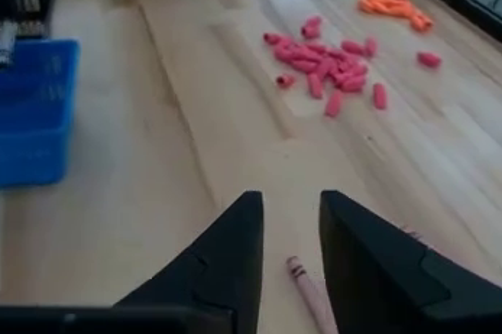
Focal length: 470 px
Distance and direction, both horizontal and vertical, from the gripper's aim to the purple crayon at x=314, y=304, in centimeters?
right: 2.7 cm, down: 13.7 cm

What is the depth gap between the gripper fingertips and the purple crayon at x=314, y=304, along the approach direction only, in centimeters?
12.2 cm

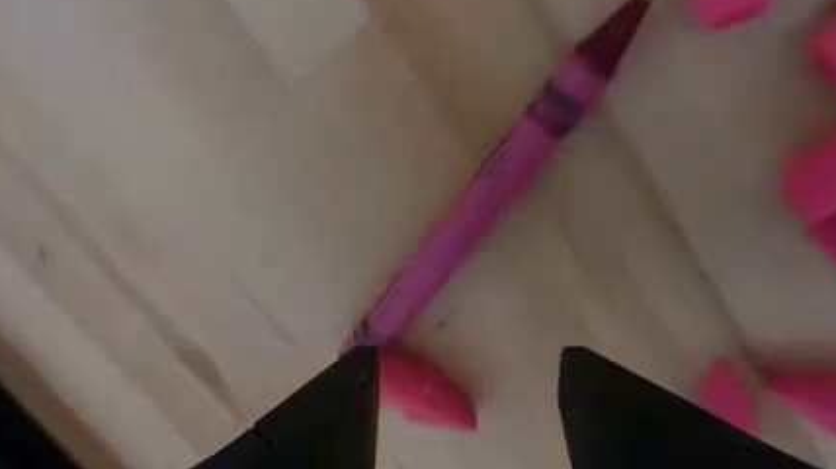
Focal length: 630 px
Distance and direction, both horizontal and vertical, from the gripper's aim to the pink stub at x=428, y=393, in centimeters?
left: 0.9 cm, down: 1.6 cm

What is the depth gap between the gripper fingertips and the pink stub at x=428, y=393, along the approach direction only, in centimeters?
2.1 cm

